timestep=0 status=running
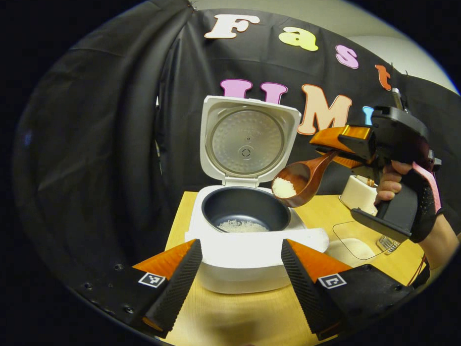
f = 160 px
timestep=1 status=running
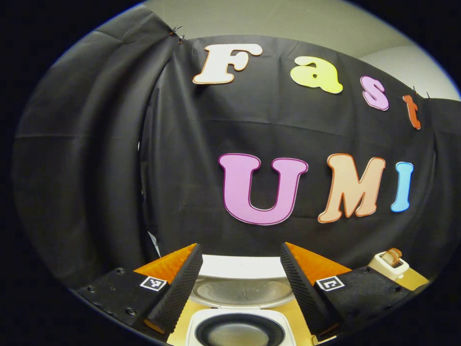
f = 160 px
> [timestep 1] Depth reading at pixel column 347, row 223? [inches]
18.9 inches from the camera.
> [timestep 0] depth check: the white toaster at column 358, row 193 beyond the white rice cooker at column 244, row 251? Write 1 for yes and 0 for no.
1
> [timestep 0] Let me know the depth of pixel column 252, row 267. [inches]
I'd estimate 6.0 inches.
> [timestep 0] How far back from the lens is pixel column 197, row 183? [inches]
The depth is 28.8 inches.
